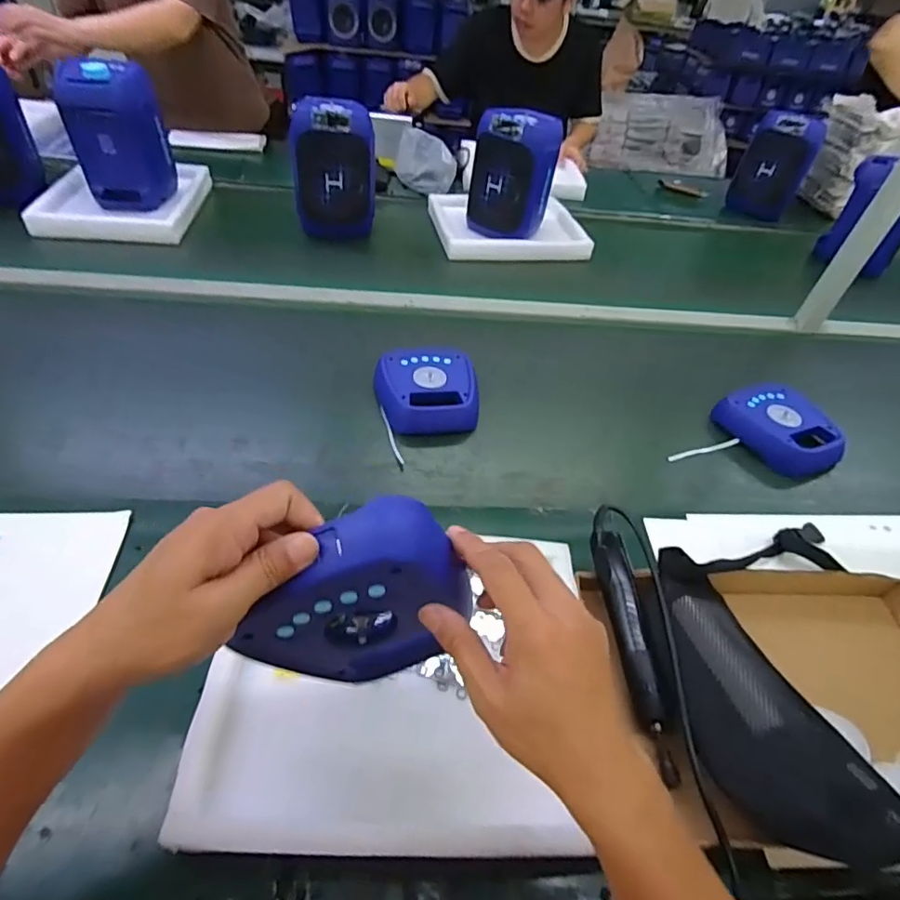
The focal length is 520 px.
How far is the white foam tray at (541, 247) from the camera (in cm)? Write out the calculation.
Edges: (437, 234), (590, 237)
Real size ≈ 37.7 cm
Size in the image = √((590 − 437)² + (237 − 234)²) = 153 px
Distance = focal length × real size / size in the image = 520 × 37.7 / 153 = 128.1 cm
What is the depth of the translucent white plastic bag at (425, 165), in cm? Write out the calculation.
Edges: (424, 130), (424, 195)
Real size ≈ 17.6 cm
Size in the image = 195 − 130 = 65 px
Distance = focal length × real size / size in the image = 520 × 17.6 / 65 = 140.8 cm
